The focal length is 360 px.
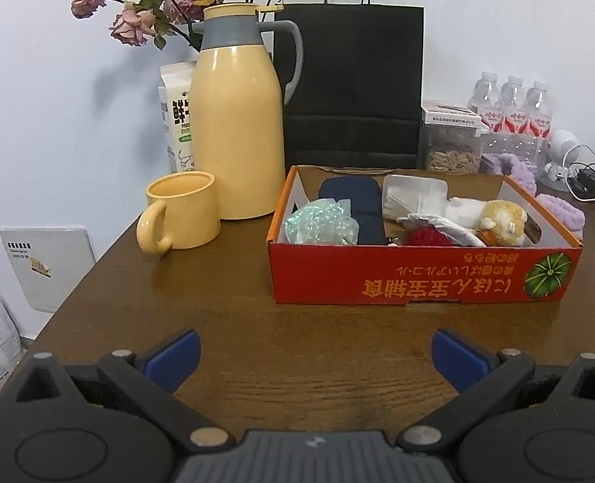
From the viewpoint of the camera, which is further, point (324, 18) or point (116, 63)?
point (116, 63)

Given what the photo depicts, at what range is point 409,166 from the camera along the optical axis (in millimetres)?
615

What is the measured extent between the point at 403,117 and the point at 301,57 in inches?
8.43

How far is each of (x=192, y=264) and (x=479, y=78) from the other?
25.42 inches

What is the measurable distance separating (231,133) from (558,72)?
0.706 meters

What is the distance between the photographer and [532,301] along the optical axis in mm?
331

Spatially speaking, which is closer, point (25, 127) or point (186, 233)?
point (186, 233)

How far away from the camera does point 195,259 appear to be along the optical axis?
442mm

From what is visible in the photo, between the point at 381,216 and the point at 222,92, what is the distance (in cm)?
26.3

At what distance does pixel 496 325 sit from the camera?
309 millimetres

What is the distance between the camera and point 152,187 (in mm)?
467

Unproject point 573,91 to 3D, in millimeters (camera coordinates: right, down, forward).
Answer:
(618, -344, 595)

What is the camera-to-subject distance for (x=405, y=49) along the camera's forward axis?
1.704ft

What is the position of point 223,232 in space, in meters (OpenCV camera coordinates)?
(-0.103, -0.013, 0.501)

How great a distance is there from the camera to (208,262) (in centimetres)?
43.4

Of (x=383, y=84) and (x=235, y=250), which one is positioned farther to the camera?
(x=383, y=84)

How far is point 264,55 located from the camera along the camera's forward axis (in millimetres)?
464

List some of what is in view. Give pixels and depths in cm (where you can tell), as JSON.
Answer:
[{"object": "yellow plush toy", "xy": [505, 216], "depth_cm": 36.8}, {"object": "yellow thermos jug", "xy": [239, 136], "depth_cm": 47.6}, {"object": "yellow mug", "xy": [181, 211], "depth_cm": 43.7}, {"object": "dark blue case", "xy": [358, 204]}, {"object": "black paper bag", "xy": [354, 82], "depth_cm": 56.6}, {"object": "clear tub", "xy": [412, 196]}]
